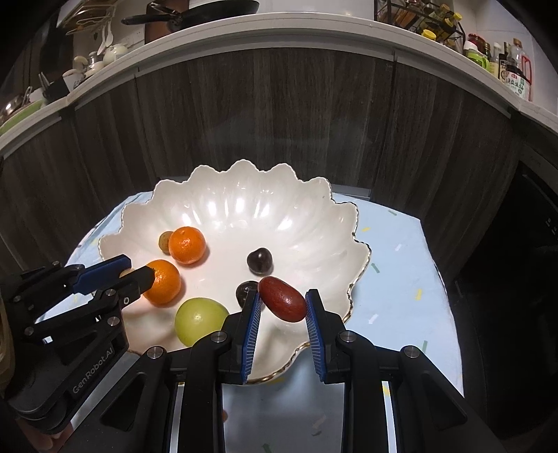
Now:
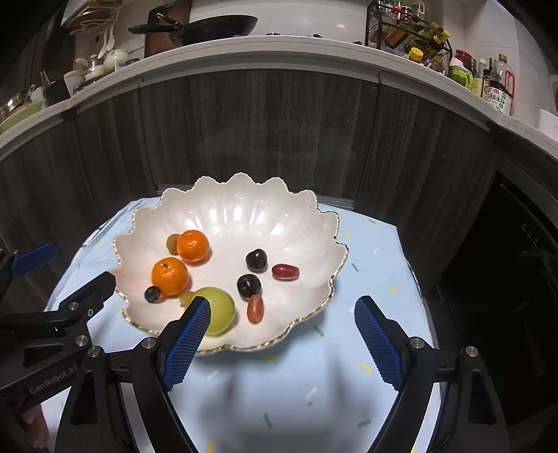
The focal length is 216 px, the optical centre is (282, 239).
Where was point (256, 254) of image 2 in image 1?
[259, 255]
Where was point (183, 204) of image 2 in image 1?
[178, 197]
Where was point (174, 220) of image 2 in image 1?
[169, 215]
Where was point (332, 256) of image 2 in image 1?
[350, 257]
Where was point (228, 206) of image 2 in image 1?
[229, 197]
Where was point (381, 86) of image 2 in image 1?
[396, 64]
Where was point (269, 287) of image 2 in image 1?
hidden
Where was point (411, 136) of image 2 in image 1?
[430, 119]
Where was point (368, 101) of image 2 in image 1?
[383, 81]
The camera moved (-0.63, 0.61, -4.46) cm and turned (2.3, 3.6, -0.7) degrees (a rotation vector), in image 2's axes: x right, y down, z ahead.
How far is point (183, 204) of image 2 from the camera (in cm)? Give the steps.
In image 1: (178, 197)
Lens distortion: too large to triangulate
Depth: about 31.4 cm
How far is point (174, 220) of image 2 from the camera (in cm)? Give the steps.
In image 1: (169, 215)
Lens distortion: too large to triangulate
Depth: about 30.4 cm
